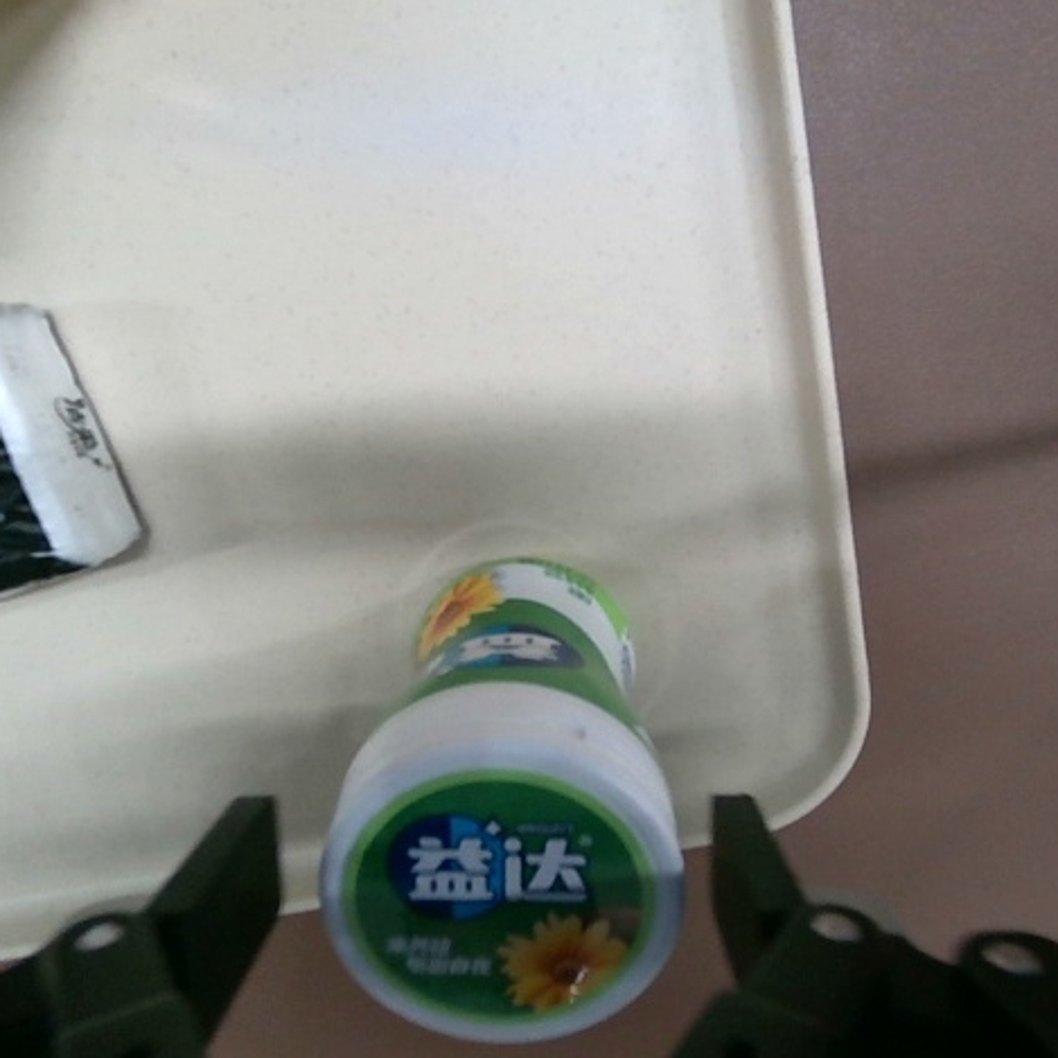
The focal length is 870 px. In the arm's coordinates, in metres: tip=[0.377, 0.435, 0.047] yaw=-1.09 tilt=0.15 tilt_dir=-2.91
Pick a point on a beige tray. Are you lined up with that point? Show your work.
Beige tray: at (501, 314)
Spot straight below the gripper: (501, 816)
Error right in the image ≈ -0.002 m
Error up in the image ≈ 0.085 m
Image right, in the arm's axes = (cos(yaw), sin(yaw)) = (cos(-1.09), sin(-1.09)) = (0.462, -0.887)
Image up, in the arm's axes = (-sin(yaw), cos(yaw)) = (0.887, 0.462)
Move = error right × image right + error up × image up = -0.002 × (0.462, -0.887) + 0.085 × (0.887, 0.462) = (0.074, 0.041) m
New position = tip + move = (0.377, 0.435) + (0.074, 0.041) = (0.451, 0.476) m
Length of the move = √(0.074² + 0.041²) = 0.085 m
Lined up (within 0.02 m)? 0.085 ≥ 0.02, so no
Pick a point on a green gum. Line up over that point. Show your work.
Green gum: at (501, 844)
Spot straight below the gripper: (501, 816)
Error right in the image ≈ 0.004 m
Error up in the image ≈ 0.016 m, ignoring height (the point only appears below the landing spot because of the viewpoint)
Image right, in the arm's axes = (cos(yaw), sin(yaw)) = (cos(-1.09), sin(-1.09)) = (0.462, -0.887)
Image up, in the arm's axes = (-sin(yaw), cos(yaw)) = (0.887, 0.462)
Move = error right × image right + error up × image up = 0.004 × (0.462, -0.887) + 0.016 × (0.887, 0.462) = (0.016, 0.004) m
New position = tip + move = (0.377, 0.435) + (0.016, 0.004) = (0.393, 0.439) m
Length of the move = √(0.016² + 0.004²) = 0.016 m
Already lined up (within 0.02 m)? 0.016 < 0.02, so yes
